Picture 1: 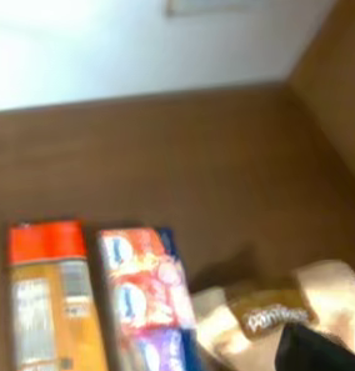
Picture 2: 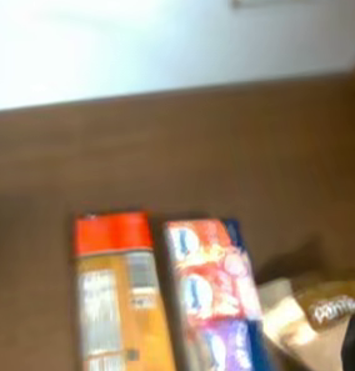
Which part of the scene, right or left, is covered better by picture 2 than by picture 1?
Left.
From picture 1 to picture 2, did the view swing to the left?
Yes.
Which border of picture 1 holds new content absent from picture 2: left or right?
Right.
